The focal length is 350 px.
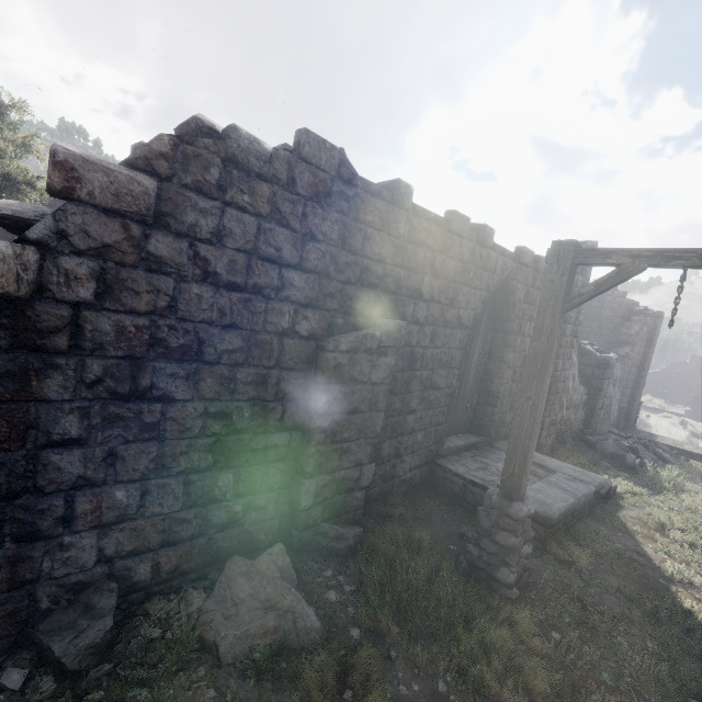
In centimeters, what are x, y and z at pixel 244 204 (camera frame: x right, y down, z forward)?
(-113, -154, 370)

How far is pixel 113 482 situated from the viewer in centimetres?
338

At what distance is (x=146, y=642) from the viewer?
3.33 meters

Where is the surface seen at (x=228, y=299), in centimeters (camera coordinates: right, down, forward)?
(-132, -55, 379)

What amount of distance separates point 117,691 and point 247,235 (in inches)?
166

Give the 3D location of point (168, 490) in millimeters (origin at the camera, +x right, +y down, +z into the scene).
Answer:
(-1950, 1493, 3748)

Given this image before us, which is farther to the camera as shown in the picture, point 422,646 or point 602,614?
point 602,614

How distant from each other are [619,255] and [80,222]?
18.2 ft

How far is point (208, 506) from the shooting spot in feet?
13.4

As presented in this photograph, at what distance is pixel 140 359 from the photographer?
3.33 metres

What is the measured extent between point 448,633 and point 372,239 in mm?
4813

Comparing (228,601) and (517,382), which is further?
(517,382)

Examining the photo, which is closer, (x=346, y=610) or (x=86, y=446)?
(x=86, y=446)

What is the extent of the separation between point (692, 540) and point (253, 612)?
9.02 m

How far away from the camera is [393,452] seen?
20.8ft

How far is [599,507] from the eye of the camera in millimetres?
7902

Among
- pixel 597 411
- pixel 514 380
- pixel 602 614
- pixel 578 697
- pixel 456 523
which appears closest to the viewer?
pixel 578 697

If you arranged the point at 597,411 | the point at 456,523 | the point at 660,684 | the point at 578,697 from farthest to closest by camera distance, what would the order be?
the point at 597,411 > the point at 456,523 > the point at 660,684 > the point at 578,697

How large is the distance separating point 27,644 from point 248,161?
16.3 feet

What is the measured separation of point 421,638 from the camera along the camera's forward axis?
3.92m

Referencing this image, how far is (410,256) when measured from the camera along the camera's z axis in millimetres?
5535

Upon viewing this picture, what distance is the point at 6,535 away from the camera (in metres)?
2.91

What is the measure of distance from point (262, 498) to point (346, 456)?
1280 mm
